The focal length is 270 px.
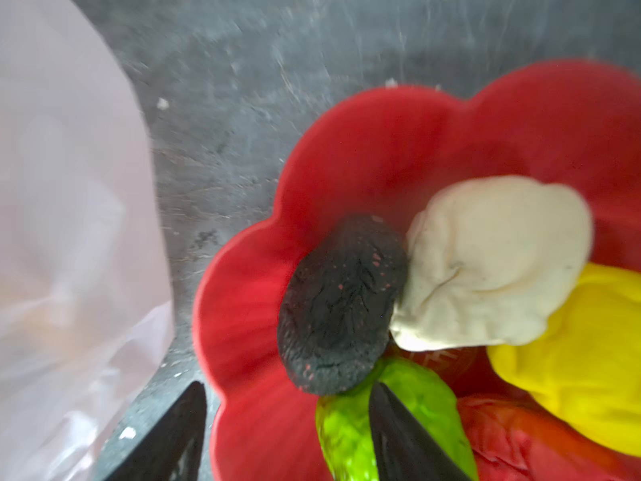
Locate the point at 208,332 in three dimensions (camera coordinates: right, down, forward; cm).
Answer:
(-5.4, 4.1, 12.4)

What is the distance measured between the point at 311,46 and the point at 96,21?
13.3cm

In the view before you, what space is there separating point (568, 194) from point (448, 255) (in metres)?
0.048

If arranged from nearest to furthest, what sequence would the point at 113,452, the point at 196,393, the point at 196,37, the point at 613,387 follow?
the point at 196,393
the point at 613,387
the point at 196,37
the point at 113,452

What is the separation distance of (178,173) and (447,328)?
6.57 inches

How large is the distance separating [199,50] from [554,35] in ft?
0.648

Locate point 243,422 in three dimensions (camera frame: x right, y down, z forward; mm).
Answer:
(-41, 89, 138)

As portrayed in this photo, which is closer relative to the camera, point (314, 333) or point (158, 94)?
point (314, 333)

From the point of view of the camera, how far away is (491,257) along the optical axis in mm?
110

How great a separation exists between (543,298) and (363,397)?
0.082m

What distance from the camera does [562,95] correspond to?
11.8 cm

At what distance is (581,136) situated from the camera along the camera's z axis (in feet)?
0.415

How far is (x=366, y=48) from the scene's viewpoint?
0.157 meters

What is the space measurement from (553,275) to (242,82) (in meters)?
0.174

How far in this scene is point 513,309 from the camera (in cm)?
11.2

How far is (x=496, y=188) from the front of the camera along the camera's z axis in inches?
4.54

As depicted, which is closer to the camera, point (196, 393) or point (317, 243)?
point (196, 393)

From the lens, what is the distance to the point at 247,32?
0.506 ft

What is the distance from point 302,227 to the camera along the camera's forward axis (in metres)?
0.132

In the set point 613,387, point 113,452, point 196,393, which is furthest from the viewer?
point 113,452

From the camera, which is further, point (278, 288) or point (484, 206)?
point (278, 288)

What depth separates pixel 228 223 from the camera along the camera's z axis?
16.6 cm

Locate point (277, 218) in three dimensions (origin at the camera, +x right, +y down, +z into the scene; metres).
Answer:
(-0.019, -0.009, 0.117)
